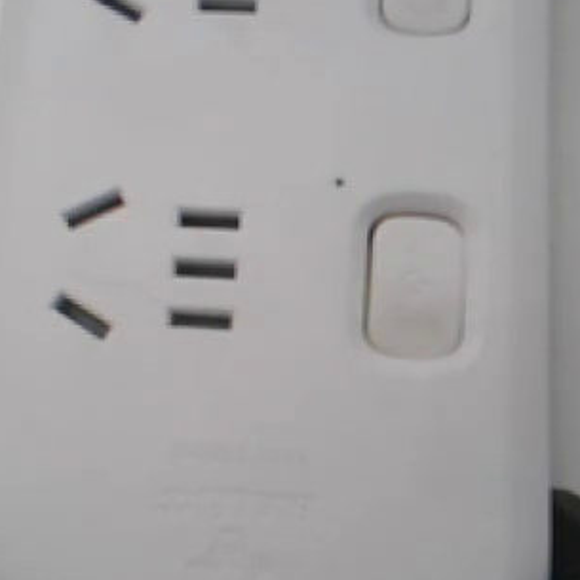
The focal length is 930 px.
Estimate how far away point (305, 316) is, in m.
0.107
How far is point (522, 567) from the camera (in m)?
0.101
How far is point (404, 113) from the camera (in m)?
0.114
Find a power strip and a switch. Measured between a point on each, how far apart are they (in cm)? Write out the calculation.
Power strip: at (244, 485), depth ≈ 10.2 cm
Switch: at (417, 255), depth ≈ 11.0 cm
Offset across the image ≈ 3.3 cm
Depth offset = 11.0 − 10.2 = 0.8 cm
Straight-line distance = √(offset across the image² + depth offset²) = √(3.3² + 0.8²) = 3.4 cm
